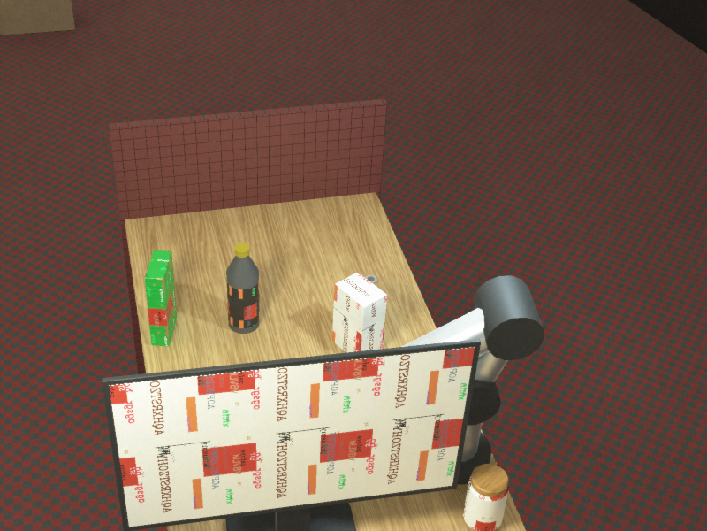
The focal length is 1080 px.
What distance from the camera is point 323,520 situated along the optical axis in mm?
1876

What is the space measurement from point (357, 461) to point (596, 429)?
159.5 cm

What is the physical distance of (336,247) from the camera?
2.479m

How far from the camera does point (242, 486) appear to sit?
1.712 meters

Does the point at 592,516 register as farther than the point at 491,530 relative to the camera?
Yes

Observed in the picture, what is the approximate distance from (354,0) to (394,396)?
152.77 inches

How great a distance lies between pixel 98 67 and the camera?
15.178ft

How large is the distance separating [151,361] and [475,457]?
67.7cm

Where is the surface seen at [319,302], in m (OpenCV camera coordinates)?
(-0.073, 0.079, 2.330)

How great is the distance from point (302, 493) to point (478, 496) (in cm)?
30.4

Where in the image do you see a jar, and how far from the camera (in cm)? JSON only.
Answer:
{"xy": [486, 497], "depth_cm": 182.3}

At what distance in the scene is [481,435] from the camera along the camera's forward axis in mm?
2010

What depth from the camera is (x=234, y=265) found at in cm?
215.1

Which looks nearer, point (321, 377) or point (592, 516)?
point (321, 377)

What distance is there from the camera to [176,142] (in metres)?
2.424

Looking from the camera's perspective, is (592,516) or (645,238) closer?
(592,516)

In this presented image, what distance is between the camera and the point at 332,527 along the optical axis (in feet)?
6.123

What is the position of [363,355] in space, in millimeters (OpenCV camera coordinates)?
(15, 131, 1577)
